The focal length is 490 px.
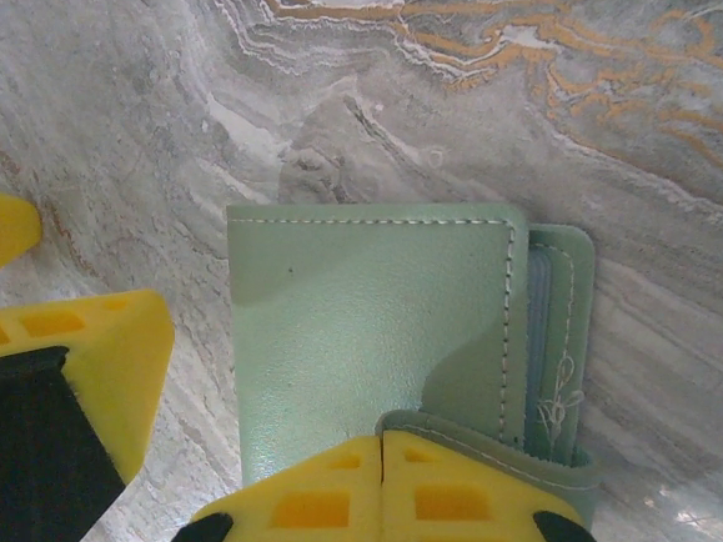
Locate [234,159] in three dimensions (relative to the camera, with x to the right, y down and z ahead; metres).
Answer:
(-0.033, -0.029, 0.129)

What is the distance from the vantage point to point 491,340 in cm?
9.5

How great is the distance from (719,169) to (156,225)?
14.0cm

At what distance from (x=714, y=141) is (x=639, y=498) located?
0.07 m

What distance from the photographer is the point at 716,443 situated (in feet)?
0.27

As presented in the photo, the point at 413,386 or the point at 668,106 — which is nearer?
the point at 668,106

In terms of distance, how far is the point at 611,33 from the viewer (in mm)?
81

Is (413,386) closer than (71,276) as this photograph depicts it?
Yes

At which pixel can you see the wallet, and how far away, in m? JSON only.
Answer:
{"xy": [375, 330], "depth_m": 0.105}

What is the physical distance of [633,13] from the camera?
7.9 cm

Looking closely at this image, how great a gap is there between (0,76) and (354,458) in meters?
0.19

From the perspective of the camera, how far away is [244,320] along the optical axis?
12.2cm

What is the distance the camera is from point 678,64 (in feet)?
0.25

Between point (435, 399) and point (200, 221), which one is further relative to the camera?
point (200, 221)

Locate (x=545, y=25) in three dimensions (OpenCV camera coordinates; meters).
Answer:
(0.033, -0.044, 0.086)

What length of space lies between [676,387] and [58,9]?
0.20 metres

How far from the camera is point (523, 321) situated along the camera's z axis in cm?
9.2

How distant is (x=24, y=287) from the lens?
196 mm
